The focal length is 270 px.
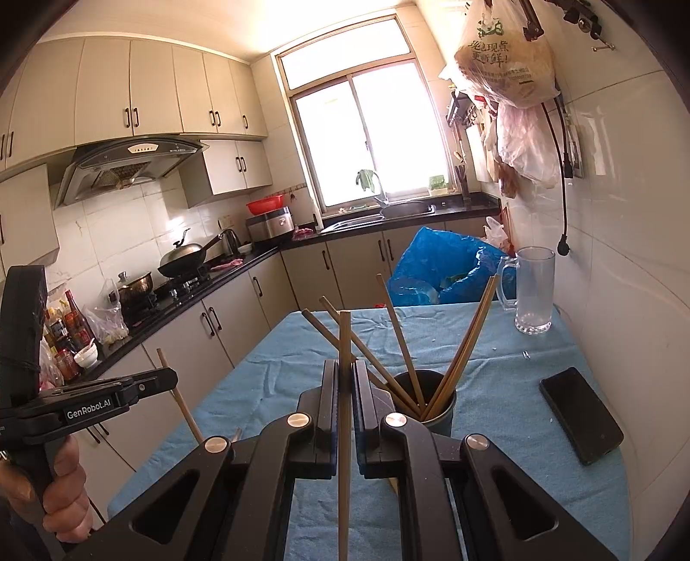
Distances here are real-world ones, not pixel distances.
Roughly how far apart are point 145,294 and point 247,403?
994 mm

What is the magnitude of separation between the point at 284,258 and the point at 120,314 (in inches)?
45.95

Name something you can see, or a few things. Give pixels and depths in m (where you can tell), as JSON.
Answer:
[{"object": "dark grey holder", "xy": [447, 419], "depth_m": 0.227}, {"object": "glass mug", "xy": [532, 291]}, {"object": "black phone", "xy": [580, 414]}]

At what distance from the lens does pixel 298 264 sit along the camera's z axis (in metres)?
1.792

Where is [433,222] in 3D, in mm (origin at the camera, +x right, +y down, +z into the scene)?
(524, -428, 1391)

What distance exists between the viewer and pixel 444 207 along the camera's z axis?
1.566 metres

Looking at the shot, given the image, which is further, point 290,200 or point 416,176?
point 290,200

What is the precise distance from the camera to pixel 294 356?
562mm

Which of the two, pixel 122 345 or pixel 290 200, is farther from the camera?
pixel 290 200

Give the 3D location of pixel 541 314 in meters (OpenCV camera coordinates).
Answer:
(0.375, 0.030, 0.388)

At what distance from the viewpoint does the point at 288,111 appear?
1.819m

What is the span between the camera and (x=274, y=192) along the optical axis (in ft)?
7.167

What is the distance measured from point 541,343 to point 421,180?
180.0cm

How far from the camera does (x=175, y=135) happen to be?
3.679 ft

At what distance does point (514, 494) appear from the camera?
0.044 meters

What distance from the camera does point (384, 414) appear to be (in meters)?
0.084

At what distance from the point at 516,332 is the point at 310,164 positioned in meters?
2.135
